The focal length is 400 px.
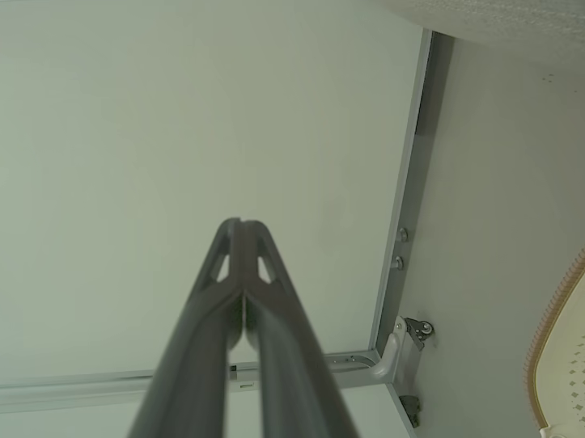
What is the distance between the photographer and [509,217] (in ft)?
2.394

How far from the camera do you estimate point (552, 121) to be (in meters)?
0.623

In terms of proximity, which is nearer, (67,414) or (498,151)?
(498,151)

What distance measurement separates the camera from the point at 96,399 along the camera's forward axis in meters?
0.956

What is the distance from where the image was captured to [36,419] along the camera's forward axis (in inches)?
35.00

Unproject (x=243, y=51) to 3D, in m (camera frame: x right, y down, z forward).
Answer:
(-0.093, -0.319, 0.734)

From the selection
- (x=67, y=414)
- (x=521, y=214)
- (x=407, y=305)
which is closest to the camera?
(x=521, y=214)

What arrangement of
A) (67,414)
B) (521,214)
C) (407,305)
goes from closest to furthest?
(521,214), (67,414), (407,305)

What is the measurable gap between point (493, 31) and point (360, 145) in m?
0.604

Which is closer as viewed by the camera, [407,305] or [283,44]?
[283,44]

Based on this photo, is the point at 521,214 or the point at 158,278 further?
the point at 158,278

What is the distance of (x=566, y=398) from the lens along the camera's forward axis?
19.21 inches

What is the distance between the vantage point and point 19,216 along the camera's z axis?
0.785 m

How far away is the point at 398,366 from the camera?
42.89 inches

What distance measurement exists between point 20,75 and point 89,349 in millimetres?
701

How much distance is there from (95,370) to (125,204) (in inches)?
20.35

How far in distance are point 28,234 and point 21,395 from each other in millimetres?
479

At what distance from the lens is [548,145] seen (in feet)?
2.087

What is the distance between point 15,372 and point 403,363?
102.1 cm

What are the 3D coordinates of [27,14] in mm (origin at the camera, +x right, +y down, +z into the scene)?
(-469, -364, 618)

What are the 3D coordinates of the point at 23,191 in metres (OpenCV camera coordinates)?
(-0.570, -0.055, 0.763)

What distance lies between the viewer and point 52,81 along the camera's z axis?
0.679 m

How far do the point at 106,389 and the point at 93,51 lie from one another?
0.833m
